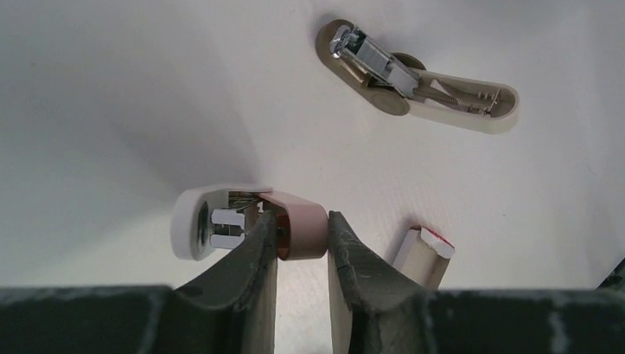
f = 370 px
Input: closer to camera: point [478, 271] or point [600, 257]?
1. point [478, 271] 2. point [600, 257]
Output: 1
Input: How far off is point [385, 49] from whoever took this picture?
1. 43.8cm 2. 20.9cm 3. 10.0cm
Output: 2
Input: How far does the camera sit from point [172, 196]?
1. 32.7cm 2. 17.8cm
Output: 2
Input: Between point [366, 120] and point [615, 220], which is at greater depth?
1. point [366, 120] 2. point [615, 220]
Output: 2
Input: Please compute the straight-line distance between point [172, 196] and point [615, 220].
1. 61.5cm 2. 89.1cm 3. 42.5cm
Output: 3
